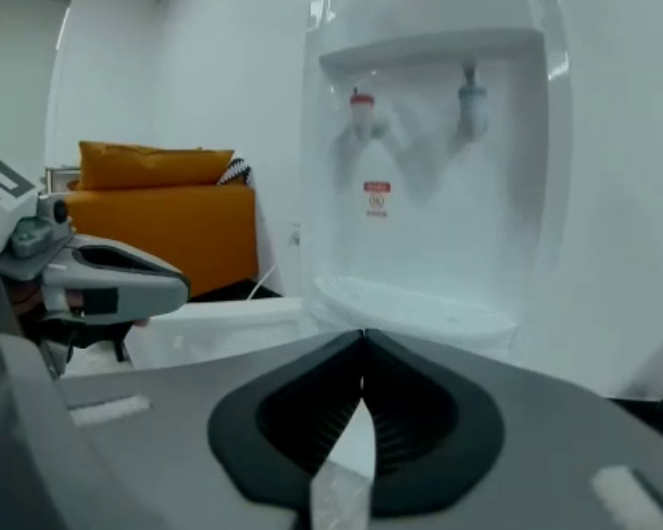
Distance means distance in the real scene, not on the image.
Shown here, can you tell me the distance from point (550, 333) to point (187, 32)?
2433 mm

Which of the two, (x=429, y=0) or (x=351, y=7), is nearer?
(x=429, y=0)

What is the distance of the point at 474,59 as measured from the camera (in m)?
0.153

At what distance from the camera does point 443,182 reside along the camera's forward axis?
0.222 m

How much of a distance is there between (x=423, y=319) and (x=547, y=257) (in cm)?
13.5

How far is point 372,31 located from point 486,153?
192 millimetres

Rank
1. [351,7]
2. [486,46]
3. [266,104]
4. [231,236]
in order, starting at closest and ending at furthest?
[486,46] → [351,7] → [266,104] → [231,236]

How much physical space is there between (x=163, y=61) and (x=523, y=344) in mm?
2922

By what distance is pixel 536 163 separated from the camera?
157mm

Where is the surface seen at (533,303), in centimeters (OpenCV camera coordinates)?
(18.9, 4.5, 18.6)

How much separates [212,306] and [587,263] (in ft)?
1.632

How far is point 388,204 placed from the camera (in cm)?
26.4

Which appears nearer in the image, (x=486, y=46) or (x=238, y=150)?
(x=486, y=46)

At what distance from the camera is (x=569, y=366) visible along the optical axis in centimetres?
21.4

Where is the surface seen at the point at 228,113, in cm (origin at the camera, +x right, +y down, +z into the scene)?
(-50.8, -68.3, 96.0)

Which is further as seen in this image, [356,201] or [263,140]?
[263,140]

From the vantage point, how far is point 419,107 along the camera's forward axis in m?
0.205

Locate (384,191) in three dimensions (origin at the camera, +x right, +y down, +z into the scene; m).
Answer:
(0.061, -0.083, 0.261)

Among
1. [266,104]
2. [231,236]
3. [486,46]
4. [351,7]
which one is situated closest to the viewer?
[486,46]

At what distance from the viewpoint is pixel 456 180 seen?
0.213m

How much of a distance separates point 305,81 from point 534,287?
1.161ft

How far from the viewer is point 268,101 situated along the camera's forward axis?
30.77 inches

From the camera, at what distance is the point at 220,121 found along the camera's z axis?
1.011 m
